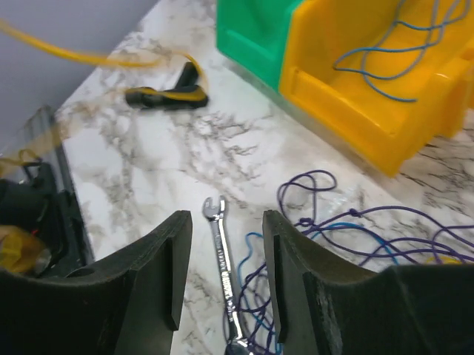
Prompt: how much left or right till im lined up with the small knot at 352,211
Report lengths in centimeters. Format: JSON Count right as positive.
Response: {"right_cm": 8.9}

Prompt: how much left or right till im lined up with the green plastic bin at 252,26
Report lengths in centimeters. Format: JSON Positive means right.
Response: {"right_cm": 2.3}

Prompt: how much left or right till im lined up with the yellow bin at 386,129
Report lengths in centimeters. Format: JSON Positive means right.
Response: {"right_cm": 9.7}

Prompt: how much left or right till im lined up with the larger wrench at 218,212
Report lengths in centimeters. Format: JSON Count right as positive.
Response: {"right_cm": -1.3}

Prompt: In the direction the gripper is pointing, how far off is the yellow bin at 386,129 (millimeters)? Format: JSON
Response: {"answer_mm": 55}

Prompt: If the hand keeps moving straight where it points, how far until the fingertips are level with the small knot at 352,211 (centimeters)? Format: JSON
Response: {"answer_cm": 3.7}

